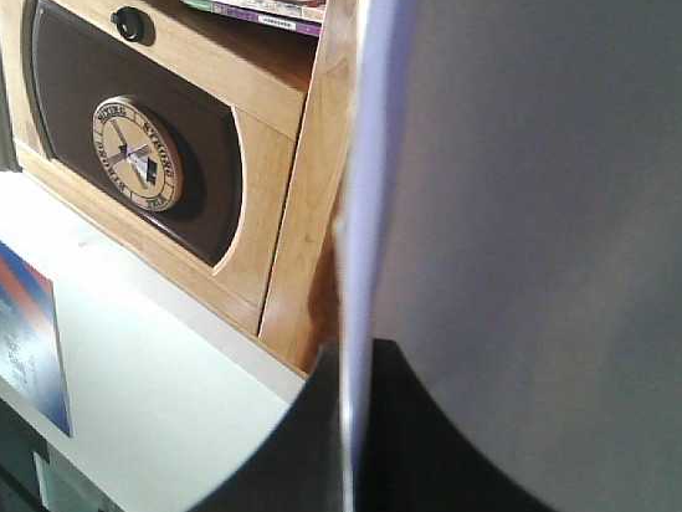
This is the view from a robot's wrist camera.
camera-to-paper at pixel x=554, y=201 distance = 139 mm
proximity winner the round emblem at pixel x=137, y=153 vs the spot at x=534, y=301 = the spot at x=534, y=301
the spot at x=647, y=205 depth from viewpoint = 137 mm
